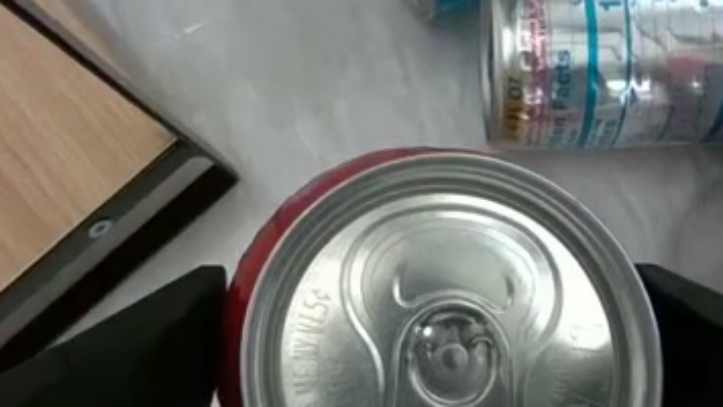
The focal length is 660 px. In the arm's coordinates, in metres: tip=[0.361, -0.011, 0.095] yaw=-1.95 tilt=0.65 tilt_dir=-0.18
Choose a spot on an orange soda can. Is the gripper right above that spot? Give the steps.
Orange soda can: pixel (442, 344)
Where the gripper would land: (417, 293)
Offset right in the image ≈ 0.005 m
Offset up in the image ≈ -0.009 m
Image right, in the arm's axes = (cos(yaw), sin(yaw)) = (cos(-1.95), sin(-1.95)) = (-0.370, -0.929)
Image up, in the arm's axes = (-sin(yaw), cos(yaw)) = (0.929, -0.370)
Move = offset right × image right + offset up × image up = 0.005 × (-0.370, -0.929) + (-0.009) × (0.929, -0.370) = (-0.010, -0.001) m
Goal = tip + move = (0.361, -0.011) + (-0.010, -0.001) = (0.351, -0.012) m
Distance to move = √((-0.010)² + (-0.001)²) = 0.010 m
Lined up (within 0.02 m)? 0.010 < 0.02, so yes
